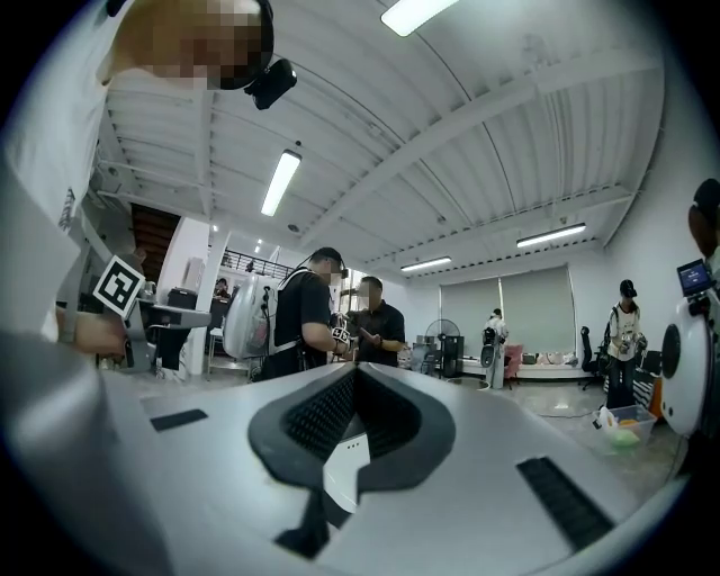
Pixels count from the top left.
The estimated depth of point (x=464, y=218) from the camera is two hundred thirty-two centimetres.
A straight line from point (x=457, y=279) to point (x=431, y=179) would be three hundred thirty-three centimetres long.
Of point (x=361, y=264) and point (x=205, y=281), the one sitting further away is point (x=361, y=264).
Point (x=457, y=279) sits four hundred twenty-eight centimetres from the camera.
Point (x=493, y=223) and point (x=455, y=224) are sixty-three centimetres apart.
